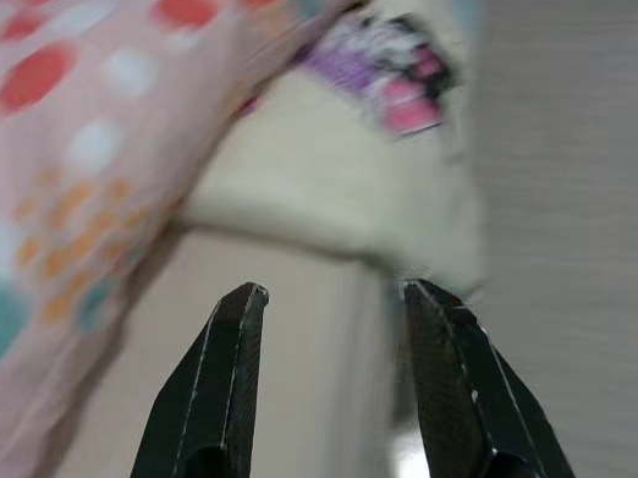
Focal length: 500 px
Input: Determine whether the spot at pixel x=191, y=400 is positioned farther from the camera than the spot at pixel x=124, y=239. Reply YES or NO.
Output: NO
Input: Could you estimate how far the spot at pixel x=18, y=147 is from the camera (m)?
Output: about 0.305 m
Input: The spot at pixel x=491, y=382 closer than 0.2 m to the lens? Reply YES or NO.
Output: YES
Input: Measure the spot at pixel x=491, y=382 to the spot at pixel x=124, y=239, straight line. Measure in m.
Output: about 0.292 m
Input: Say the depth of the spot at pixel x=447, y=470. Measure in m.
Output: about 0.081 m
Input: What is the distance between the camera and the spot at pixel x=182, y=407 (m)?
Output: about 0.072 m
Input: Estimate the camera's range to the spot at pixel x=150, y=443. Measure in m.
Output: about 0.067 m
